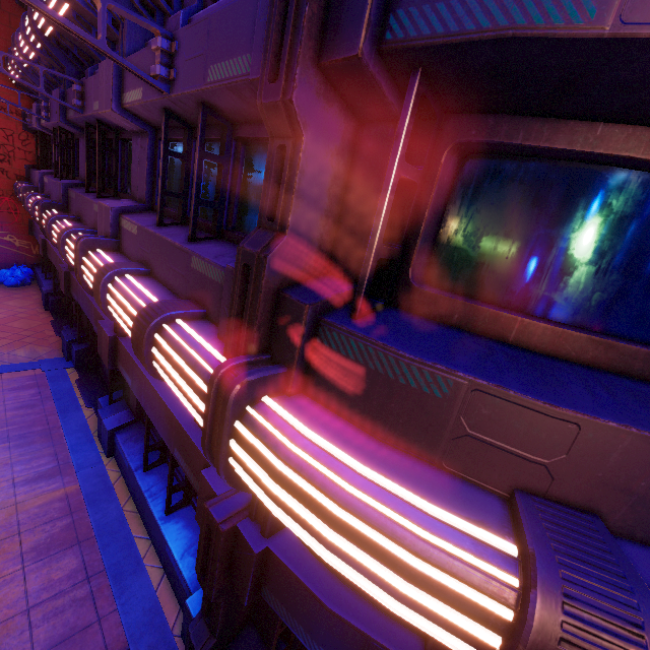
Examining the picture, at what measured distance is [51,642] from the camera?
14.3 feet

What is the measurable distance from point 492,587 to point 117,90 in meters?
7.43

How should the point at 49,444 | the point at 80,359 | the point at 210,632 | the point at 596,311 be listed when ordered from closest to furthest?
the point at 596,311 → the point at 210,632 → the point at 49,444 → the point at 80,359

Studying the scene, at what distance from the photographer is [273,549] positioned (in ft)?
10.2

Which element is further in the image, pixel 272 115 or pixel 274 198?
pixel 274 198

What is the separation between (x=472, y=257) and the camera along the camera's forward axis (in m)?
2.50

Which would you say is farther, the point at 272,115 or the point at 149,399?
the point at 149,399

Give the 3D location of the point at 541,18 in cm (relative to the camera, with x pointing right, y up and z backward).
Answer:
(99, 140, -148)

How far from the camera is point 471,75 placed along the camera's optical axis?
1.85 metres

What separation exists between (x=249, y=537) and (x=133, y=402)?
5.63 meters

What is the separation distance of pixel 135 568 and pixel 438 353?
636cm

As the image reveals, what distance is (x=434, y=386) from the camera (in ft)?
6.61

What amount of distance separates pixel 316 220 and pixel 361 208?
370 mm

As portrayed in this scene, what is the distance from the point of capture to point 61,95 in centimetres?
827

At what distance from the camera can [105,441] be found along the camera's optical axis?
730 centimetres

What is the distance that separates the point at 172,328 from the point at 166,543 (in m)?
4.15

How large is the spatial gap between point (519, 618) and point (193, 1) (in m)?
6.57

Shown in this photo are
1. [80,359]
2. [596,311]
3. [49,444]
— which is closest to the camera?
[596,311]

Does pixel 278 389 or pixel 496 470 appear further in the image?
pixel 278 389

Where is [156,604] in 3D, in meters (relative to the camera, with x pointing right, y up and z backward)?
(-2.57, -4.28, -4.97)

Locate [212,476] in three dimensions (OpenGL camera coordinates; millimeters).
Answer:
(-1300, -1758, -3764)

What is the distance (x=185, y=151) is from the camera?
4820 millimetres

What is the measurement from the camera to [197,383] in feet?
8.92
